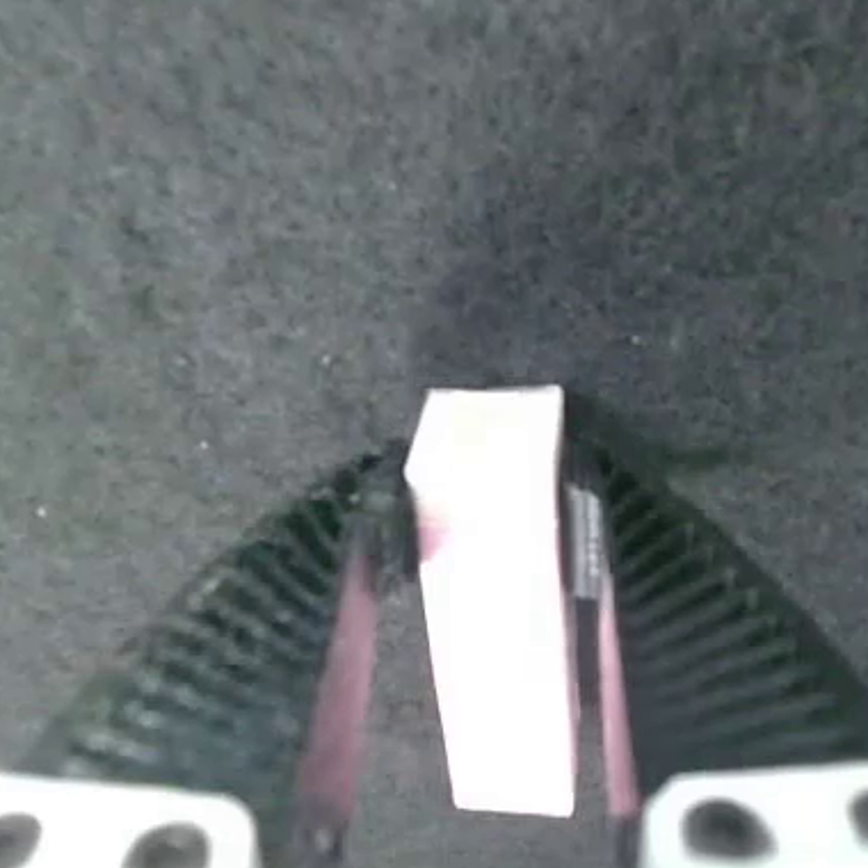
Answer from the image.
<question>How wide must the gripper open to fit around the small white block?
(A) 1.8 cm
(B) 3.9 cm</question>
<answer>(A) 1.8 cm</answer>
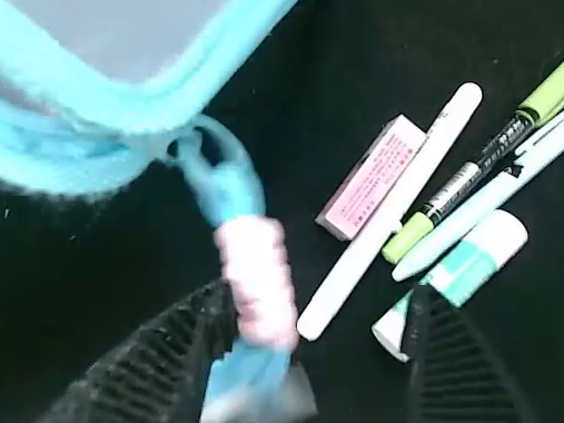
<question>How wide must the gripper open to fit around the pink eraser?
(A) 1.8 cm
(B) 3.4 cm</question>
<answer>(A) 1.8 cm</answer>
